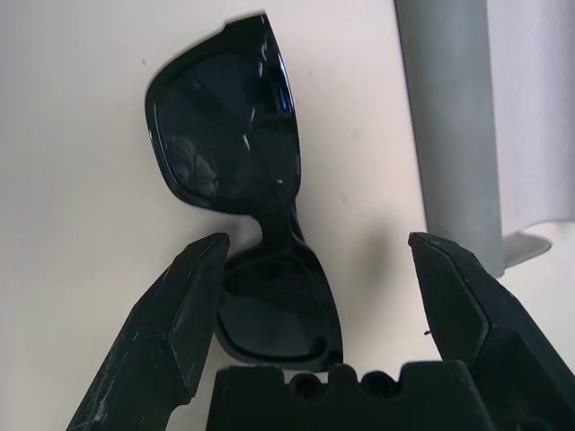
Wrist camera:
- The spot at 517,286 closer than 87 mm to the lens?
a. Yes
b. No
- b.
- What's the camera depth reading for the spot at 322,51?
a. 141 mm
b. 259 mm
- a.
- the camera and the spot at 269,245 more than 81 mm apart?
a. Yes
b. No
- a.
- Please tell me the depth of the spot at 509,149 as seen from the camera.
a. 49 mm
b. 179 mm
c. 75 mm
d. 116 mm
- b.
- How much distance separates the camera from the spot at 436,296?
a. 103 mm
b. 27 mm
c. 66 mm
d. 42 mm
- a.
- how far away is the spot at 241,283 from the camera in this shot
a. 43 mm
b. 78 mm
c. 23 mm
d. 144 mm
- d.
